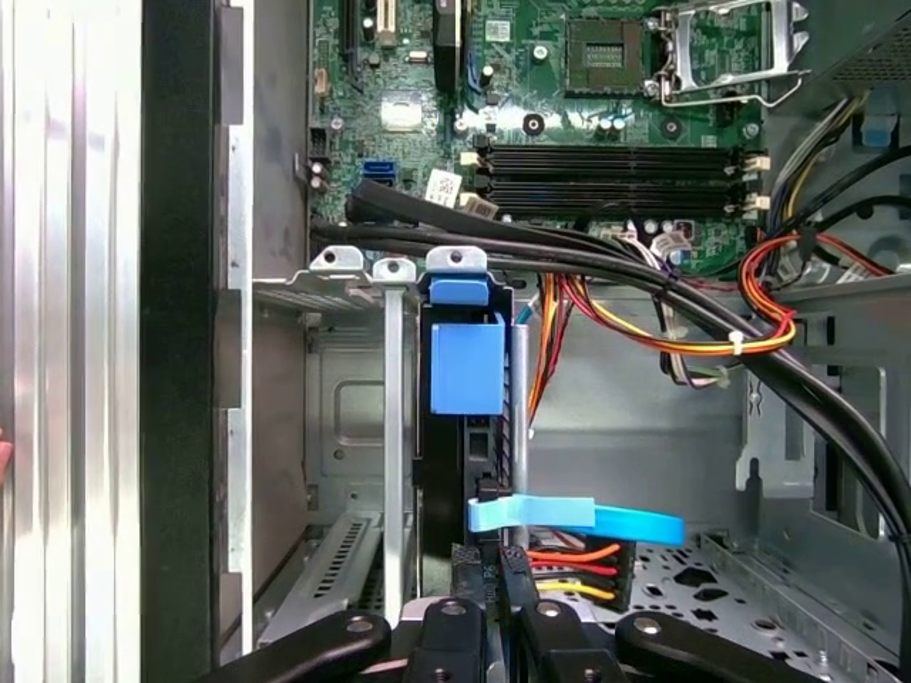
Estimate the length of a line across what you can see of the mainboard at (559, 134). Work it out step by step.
Real size ≈ 24.2 cm
Endpoints: (310, 128), (760, 139)
Apparent size = √((760 − 310)² + (139 − 128)²) = 450 px
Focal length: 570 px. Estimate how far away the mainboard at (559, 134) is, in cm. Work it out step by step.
Distance from the camera = focal length × real size ÷ apparent size = 570 × 24.2 ÷ 450 = 30.7 cm
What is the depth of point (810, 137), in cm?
29.6
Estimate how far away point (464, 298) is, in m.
0.158
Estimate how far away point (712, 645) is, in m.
0.101
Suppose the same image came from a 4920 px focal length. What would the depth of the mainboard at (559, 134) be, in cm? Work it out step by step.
Distance from the camera = focal length × real size ÷ apparent size = 4920 × 24.2 ÷ 450 = 264.6 cm
